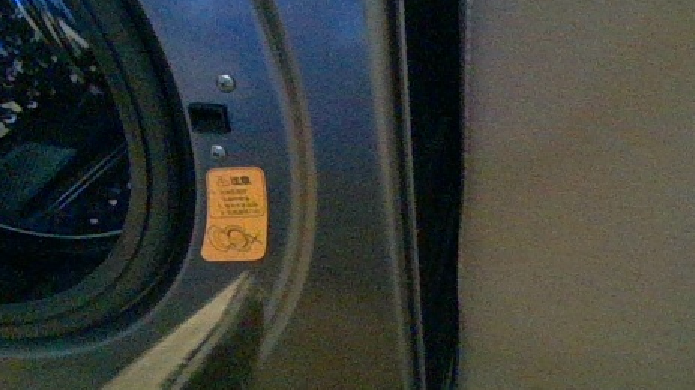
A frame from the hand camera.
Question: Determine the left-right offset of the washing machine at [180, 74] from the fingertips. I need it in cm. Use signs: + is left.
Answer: 11.4

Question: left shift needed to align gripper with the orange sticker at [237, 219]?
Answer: yes

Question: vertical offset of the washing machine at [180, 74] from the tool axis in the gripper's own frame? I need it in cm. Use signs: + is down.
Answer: 2.8

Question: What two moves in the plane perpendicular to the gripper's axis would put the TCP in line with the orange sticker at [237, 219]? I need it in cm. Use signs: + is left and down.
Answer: 10.2, 10.3

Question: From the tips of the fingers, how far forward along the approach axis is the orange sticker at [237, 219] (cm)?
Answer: 15.4

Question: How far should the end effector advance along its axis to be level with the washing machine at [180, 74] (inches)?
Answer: 6.1

